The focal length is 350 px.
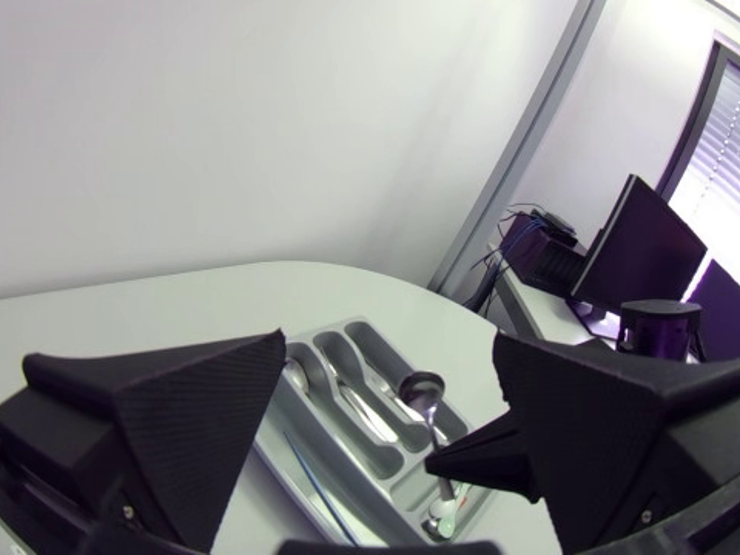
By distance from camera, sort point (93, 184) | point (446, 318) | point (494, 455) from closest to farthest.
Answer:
point (494, 455) < point (93, 184) < point (446, 318)

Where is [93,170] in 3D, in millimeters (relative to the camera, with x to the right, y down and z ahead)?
(-384, -136, 352)

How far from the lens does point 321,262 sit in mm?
786

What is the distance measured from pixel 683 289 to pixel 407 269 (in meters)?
1.22

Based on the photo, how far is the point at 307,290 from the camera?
0.68 metres

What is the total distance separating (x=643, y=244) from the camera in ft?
3.03

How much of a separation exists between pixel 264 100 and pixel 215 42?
5.38 inches

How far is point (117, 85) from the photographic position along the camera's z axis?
1.005 feet

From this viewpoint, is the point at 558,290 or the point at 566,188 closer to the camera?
the point at 558,290

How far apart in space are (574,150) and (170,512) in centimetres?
205.4

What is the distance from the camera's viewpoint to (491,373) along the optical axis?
26.86 inches

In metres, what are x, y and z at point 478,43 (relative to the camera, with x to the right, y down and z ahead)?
(0.272, -0.590, 0.712)

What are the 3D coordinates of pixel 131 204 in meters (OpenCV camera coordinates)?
(-0.363, -0.103, 0.433)

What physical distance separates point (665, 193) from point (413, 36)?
185.5cm

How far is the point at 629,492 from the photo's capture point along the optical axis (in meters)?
0.04

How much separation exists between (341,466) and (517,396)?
1.146ft

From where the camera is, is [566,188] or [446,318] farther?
[566,188]

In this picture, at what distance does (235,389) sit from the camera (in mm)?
78

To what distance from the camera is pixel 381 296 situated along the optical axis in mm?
769

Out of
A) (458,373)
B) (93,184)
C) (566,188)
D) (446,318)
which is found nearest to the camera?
(93,184)

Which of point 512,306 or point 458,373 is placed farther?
point 512,306

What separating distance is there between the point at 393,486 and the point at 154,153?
1.790 ft

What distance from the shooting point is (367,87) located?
23.77 inches
